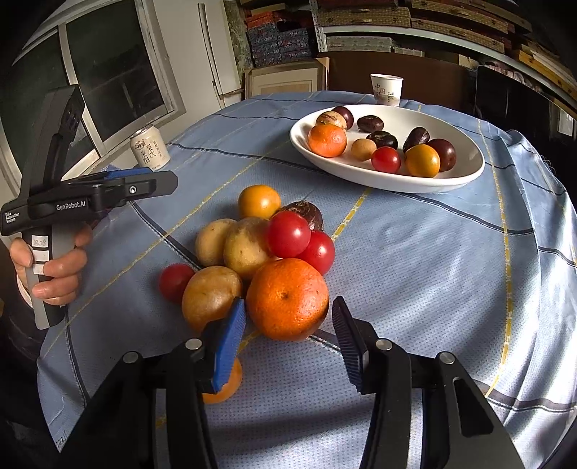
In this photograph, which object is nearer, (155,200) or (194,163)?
(155,200)

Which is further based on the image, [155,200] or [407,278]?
[155,200]

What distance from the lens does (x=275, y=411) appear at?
0.324 feet

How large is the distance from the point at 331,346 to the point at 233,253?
0.083m

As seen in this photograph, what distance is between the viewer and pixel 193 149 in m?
0.388

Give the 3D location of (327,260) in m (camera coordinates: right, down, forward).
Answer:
(0.024, 0.009, 0.142)

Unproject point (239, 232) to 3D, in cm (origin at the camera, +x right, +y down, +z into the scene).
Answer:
(-3.3, -0.9, 14.0)

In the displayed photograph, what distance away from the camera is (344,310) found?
103mm

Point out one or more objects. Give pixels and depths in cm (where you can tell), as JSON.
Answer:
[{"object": "blue checked tablecloth", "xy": [415, 253], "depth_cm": 15.5}, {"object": "small orange fruit", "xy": [225, 386]}]

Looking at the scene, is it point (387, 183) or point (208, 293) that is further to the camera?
point (387, 183)

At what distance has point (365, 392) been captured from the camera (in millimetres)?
65

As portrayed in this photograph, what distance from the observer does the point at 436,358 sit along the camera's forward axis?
64mm

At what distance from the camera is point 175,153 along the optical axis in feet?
1.317

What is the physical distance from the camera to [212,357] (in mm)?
70

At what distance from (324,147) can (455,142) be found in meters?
0.204

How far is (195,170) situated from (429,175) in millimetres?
322

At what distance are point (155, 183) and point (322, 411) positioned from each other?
18.3 centimetres

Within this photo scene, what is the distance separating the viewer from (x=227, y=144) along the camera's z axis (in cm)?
36.2
